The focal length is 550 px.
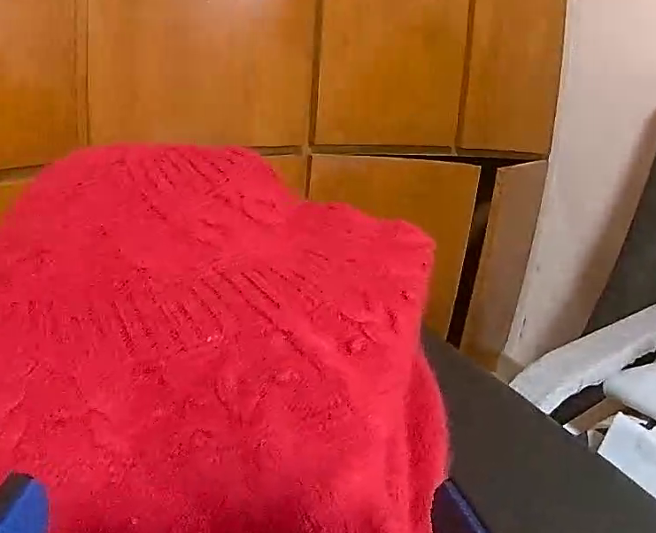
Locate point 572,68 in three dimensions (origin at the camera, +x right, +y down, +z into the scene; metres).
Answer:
(0.638, -0.512, 1.242)

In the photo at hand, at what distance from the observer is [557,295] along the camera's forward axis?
4.659 ft

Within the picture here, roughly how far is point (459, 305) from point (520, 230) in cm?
27.3

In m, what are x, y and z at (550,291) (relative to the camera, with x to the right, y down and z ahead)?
(0.625, 0.057, 1.443)

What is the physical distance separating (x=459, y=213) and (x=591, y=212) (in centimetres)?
39.4

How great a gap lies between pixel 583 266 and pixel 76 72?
4.069ft

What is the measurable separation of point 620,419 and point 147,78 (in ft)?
2.664

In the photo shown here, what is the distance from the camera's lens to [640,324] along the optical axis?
0.843 m

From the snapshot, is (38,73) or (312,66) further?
(312,66)

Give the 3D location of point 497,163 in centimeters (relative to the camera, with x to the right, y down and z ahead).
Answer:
(40.1, -24.5, 123.2)

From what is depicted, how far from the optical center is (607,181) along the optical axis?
4.034 ft

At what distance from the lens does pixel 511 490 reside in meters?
0.434

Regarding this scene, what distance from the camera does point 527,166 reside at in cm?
130.5

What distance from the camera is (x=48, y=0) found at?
610 millimetres

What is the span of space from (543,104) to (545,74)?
76 millimetres

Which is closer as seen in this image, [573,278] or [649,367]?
[649,367]

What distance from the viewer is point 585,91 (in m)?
1.225

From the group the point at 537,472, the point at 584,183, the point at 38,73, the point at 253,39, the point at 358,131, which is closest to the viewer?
the point at 537,472

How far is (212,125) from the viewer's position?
819 millimetres

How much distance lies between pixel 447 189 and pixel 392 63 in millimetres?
310

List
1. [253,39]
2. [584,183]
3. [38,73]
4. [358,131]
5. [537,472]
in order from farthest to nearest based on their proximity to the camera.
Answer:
1. [584,183]
2. [358,131]
3. [253,39]
4. [38,73]
5. [537,472]

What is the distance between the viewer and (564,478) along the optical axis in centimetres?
45.5
